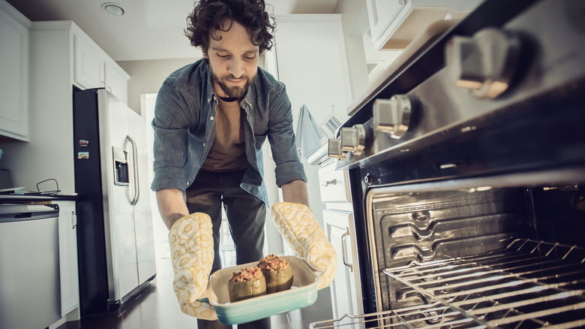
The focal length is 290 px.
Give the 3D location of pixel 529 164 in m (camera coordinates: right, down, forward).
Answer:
(0.24, 0.00, 0.29)

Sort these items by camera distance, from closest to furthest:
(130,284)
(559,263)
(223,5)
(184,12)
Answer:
(559,263)
(223,5)
(130,284)
(184,12)

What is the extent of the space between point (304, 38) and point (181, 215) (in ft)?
7.75

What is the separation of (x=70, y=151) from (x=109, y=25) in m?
1.69

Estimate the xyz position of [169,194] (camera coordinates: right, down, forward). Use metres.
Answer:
(-0.40, 0.10, 0.93)

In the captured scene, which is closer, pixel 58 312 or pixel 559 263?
pixel 559 263

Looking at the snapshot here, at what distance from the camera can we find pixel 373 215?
717mm

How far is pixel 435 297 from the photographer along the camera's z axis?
0.51 metres

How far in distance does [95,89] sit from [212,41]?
1.97 metres

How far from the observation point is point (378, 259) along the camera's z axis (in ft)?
2.35

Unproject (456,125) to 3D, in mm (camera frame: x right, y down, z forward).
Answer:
(191, -45, 335)

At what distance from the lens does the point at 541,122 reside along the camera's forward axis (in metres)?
0.26

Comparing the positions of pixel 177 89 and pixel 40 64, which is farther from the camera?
pixel 40 64

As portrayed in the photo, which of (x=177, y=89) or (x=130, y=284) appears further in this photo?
(x=130, y=284)

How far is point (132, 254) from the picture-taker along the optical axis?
2.61 m

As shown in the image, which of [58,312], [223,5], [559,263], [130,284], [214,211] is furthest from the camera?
[130,284]

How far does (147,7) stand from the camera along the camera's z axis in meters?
3.02

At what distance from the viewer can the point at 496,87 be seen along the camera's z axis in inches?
10.2

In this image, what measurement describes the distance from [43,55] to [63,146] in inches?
35.7

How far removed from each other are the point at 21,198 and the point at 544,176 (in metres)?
2.32

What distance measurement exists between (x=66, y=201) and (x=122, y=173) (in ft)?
1.72

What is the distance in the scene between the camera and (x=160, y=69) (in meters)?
4.11

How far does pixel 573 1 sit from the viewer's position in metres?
0.21
